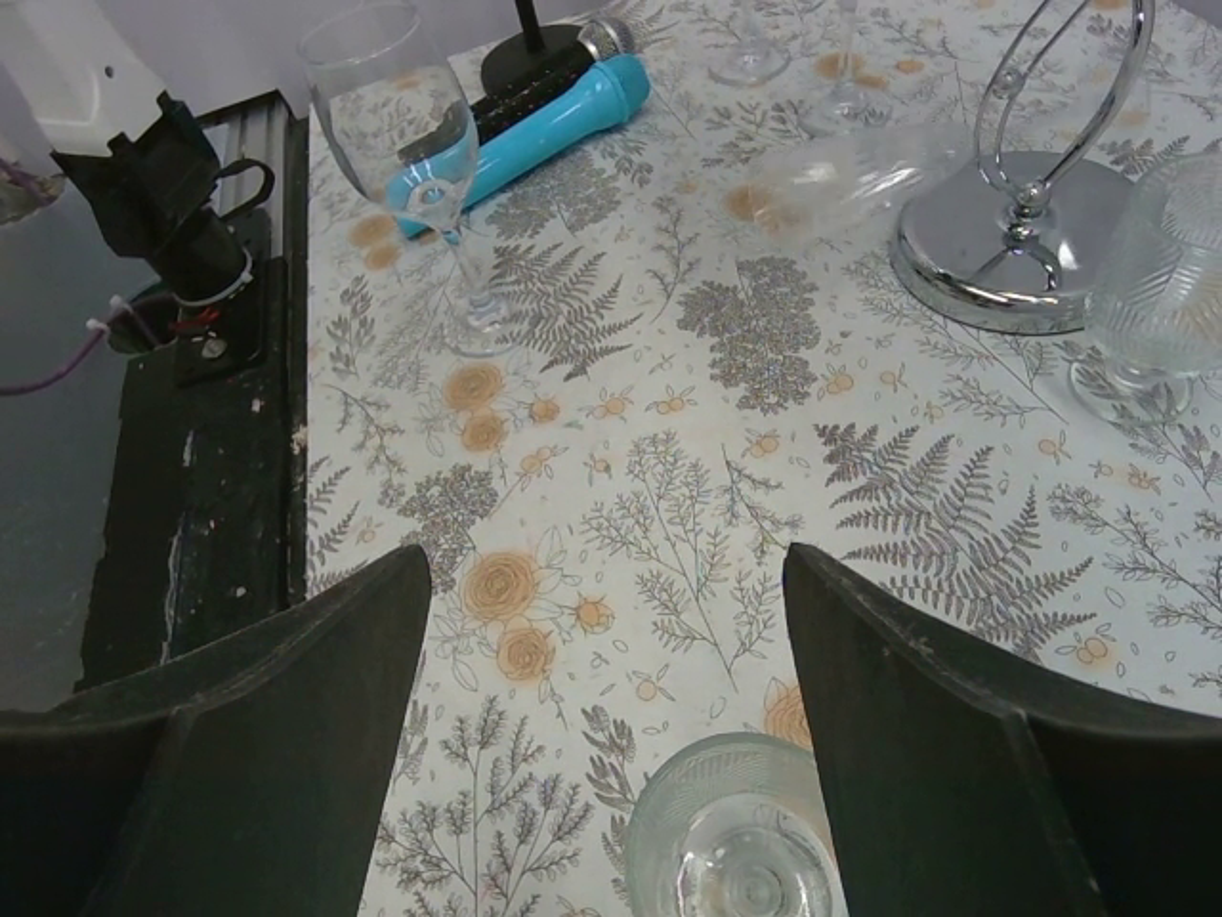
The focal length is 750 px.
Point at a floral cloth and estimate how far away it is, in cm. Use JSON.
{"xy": [711, 400], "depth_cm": 43.7}
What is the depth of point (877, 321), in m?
0.445
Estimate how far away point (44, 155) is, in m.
0.769
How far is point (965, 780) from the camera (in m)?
0.075
